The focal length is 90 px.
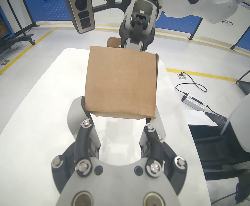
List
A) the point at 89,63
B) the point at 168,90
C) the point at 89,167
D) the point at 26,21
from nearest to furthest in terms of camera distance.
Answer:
the point at 89,167
the point at 89,63
the point at 168,90
the point at 26,21

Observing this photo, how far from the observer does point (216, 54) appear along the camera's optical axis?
203.8cm

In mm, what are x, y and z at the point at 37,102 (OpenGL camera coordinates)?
(-290, 7, -316)

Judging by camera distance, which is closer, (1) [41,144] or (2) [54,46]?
(1) [41,144]

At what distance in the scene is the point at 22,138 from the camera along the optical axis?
0.808ft

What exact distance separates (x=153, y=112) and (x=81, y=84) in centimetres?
35.9

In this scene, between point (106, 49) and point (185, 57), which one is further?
point (185, 57)

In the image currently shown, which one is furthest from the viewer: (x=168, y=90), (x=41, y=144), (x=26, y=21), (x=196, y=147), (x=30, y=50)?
(x=26, y=21)

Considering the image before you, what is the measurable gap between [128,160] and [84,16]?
31.8 cm

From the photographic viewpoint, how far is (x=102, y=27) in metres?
2.431

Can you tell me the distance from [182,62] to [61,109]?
2.155 meters

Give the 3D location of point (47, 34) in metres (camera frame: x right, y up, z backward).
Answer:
(-1.740, 1.704, -2.091)

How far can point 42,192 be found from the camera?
0.184 m

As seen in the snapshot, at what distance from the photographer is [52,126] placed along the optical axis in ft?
0.910

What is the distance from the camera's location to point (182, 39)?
238.9 cm

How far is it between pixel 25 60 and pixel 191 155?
7.701 feet

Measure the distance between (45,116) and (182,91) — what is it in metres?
1.516

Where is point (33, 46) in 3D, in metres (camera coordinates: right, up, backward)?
(-1.734, 1.169, -1.730)

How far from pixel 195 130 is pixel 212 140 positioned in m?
0.116

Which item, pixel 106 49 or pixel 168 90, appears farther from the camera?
pixel 168 90

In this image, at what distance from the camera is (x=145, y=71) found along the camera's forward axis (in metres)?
0.103

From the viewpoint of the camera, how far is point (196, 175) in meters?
0.236

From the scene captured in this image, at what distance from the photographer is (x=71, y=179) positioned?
0.053 metres
